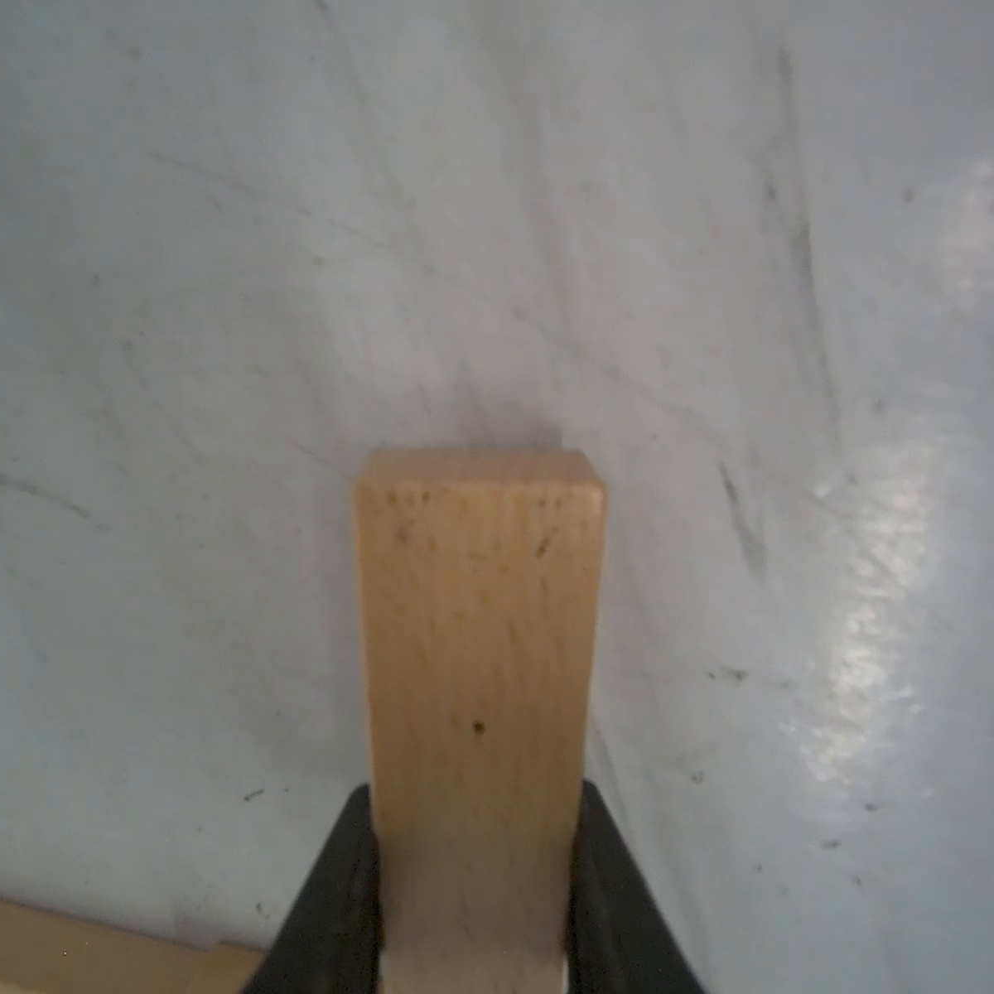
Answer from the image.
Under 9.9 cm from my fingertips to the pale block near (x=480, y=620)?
Yes
